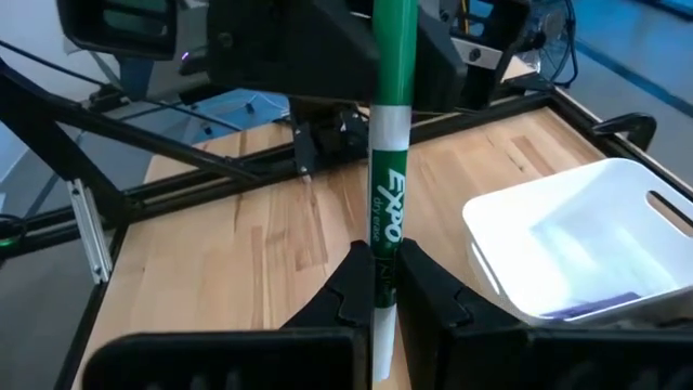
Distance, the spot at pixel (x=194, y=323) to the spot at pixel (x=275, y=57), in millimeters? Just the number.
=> 417
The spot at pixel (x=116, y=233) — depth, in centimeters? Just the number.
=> 56.4
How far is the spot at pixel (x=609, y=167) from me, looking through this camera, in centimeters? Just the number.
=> 37.8
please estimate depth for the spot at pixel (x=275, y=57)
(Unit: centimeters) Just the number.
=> 10.3
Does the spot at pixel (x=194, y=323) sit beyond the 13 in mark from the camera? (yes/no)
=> Yes
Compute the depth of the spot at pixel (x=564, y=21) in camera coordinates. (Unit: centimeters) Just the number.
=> 196.4
